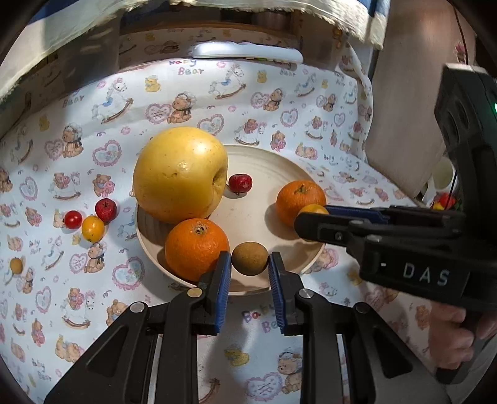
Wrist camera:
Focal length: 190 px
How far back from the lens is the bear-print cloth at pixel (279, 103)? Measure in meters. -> 0.247 meters.
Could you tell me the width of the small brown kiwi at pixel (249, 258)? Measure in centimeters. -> 2.3 centimeters.
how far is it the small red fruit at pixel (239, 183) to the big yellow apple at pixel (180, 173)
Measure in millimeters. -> 86 millimeters.
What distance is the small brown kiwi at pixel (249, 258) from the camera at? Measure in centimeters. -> 11.5 centimeters.
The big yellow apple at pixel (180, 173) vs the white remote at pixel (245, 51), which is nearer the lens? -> The big yellow apple.
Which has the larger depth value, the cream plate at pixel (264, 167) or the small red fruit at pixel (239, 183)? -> The cream plate.
